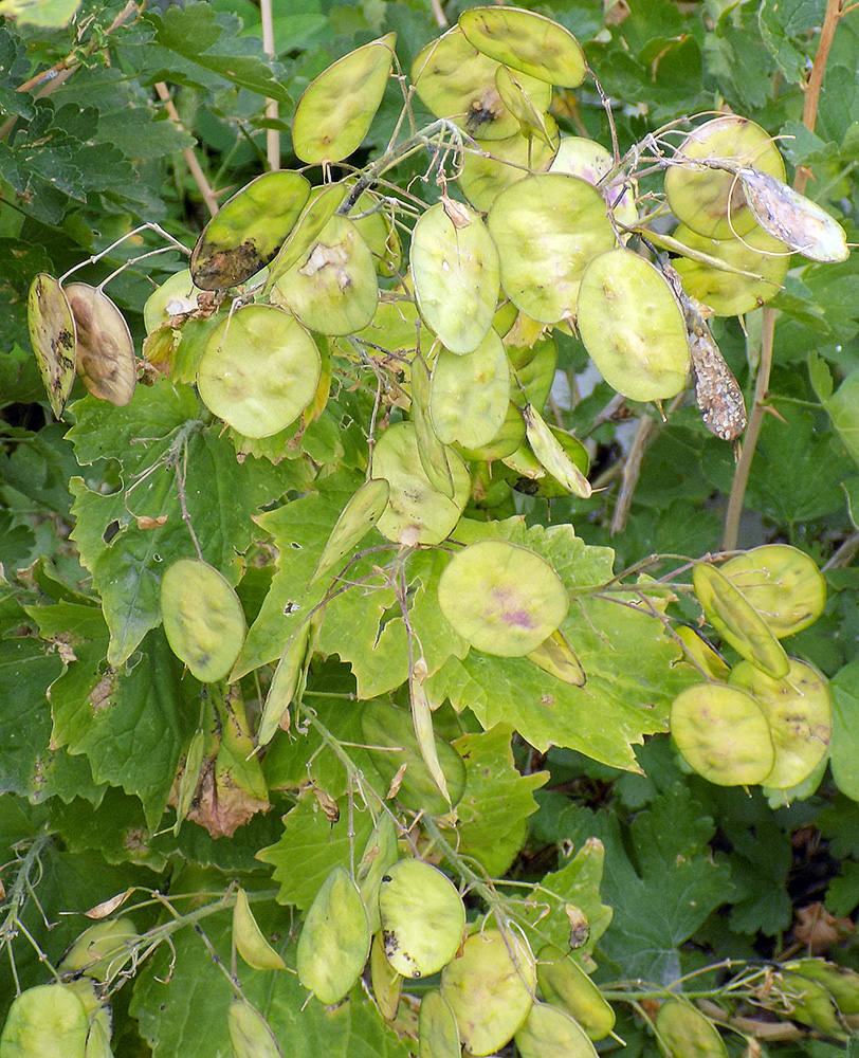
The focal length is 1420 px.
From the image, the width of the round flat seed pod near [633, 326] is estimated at 3 centimeters.
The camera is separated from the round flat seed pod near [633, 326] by 39 centimeters.
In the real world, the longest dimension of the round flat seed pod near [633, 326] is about 4 centimeters.
